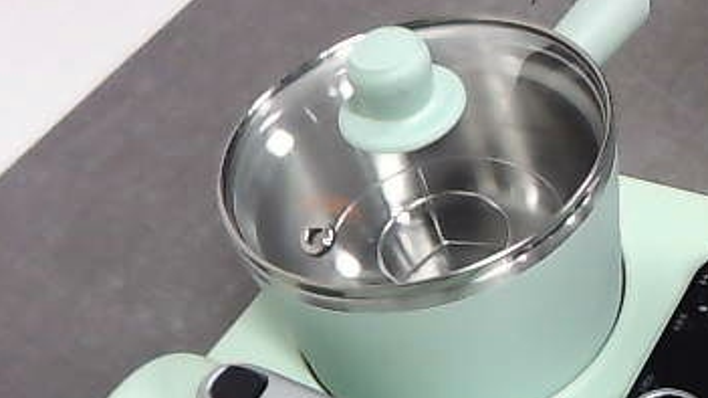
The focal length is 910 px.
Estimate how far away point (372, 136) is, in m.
0.338
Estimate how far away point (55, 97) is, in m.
0.686
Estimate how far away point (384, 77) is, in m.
0.326
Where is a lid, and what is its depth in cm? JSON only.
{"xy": [460, 201], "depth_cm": 42.3}
